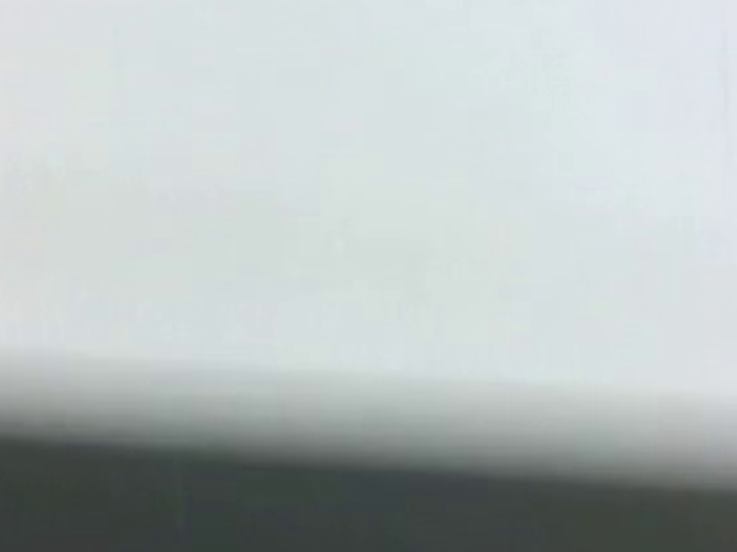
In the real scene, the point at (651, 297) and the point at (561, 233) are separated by 53 mm, point to point.
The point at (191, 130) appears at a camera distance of 661 mm.
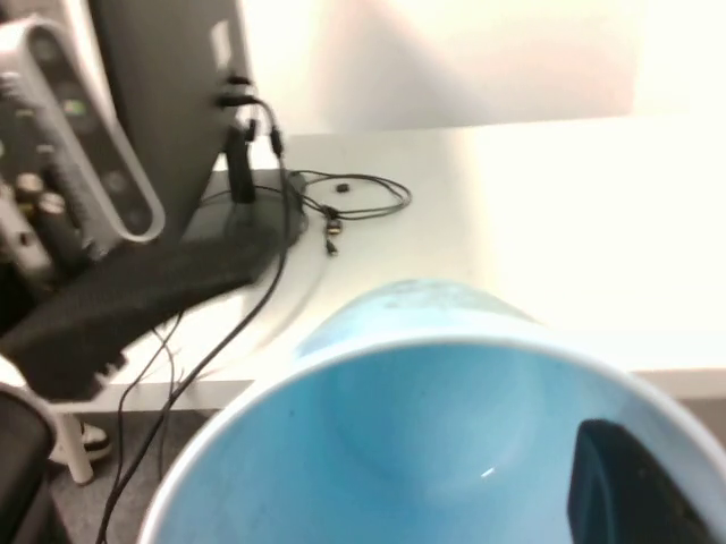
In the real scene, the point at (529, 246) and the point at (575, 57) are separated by 766 mm, point to point.
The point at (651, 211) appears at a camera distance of 783 mm.
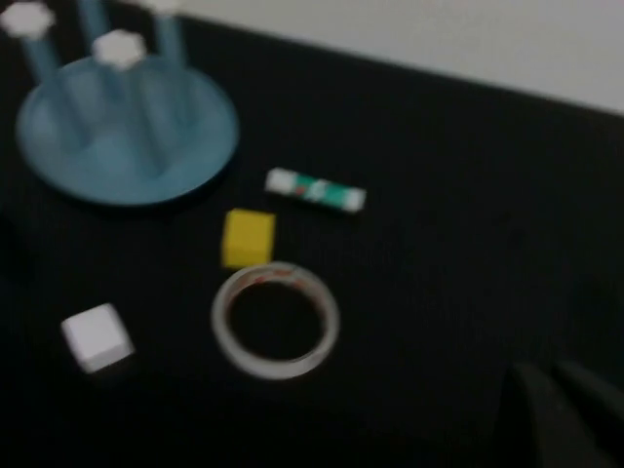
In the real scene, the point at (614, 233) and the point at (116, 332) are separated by 456 mm, point to point.
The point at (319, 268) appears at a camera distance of 499 mm.
